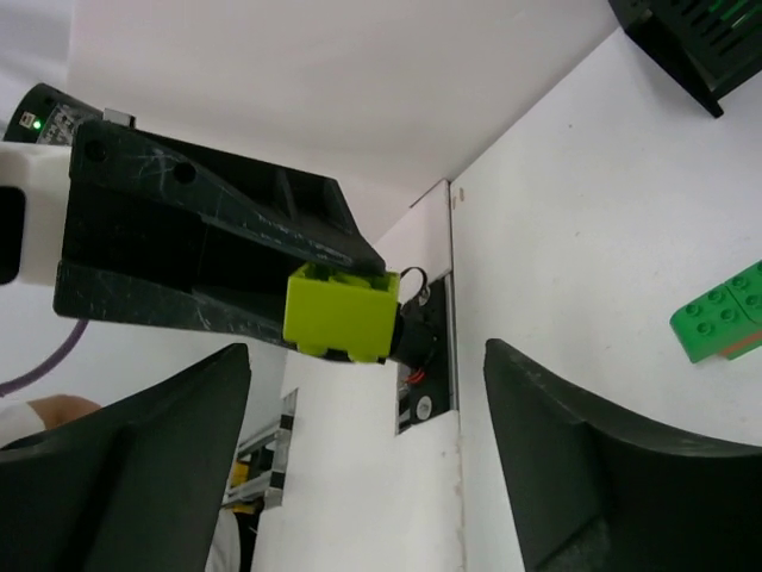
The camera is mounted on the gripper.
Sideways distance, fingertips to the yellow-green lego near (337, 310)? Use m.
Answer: 0.009 metres left
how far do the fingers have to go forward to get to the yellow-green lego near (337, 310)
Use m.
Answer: Approximately 0.006 metres
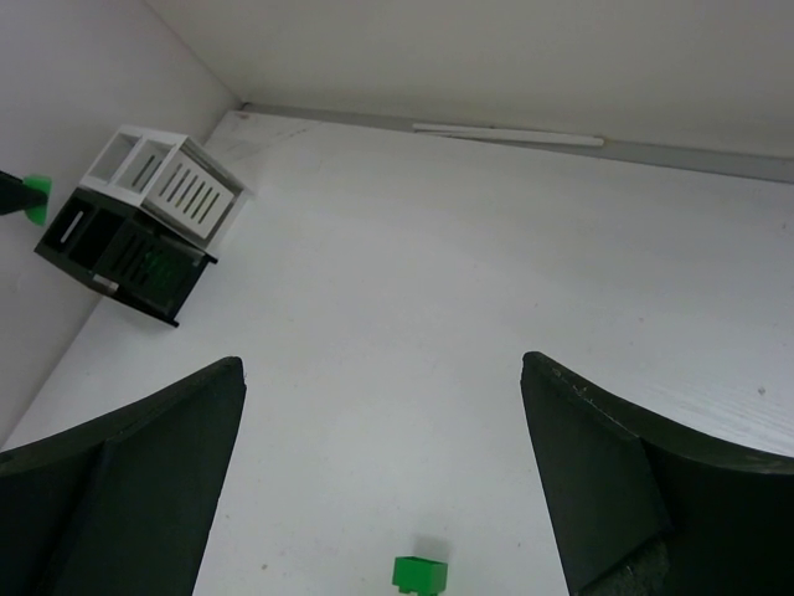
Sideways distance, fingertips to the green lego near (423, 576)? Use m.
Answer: 0.023 metres right
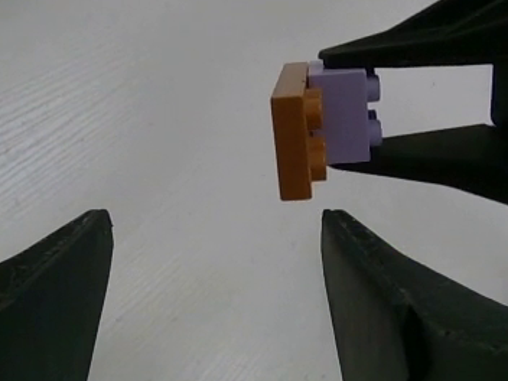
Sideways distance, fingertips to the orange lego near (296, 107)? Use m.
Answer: 0.024 metres right
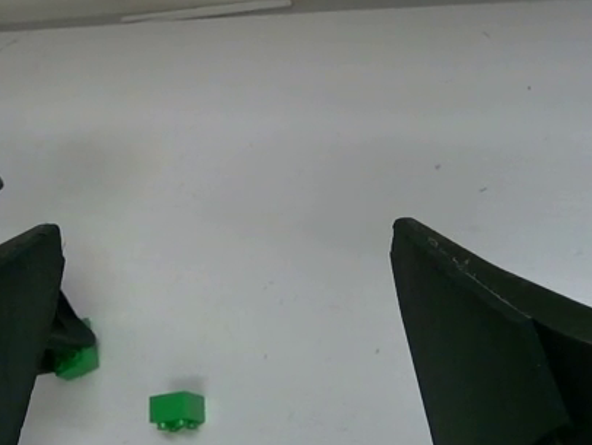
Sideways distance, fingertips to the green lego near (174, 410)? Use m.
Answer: 0.048 metres left
